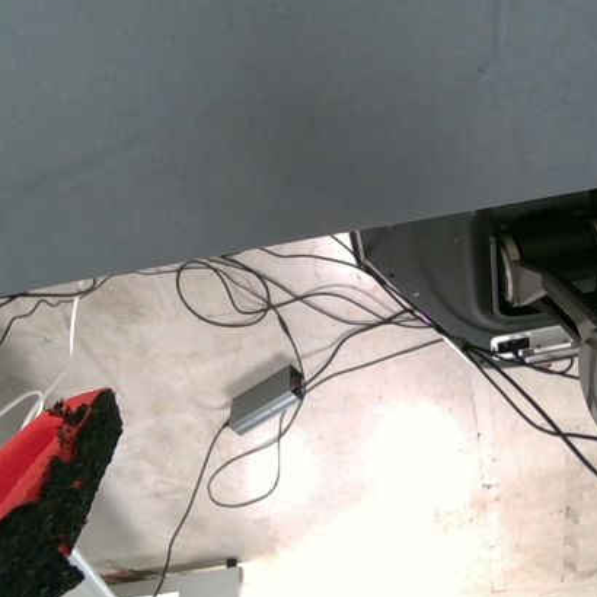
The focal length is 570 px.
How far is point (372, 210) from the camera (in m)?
0.281
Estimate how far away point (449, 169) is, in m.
0.272
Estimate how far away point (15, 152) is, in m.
0.254
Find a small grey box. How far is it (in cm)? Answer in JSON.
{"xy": [277, 392], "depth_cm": 155.8}
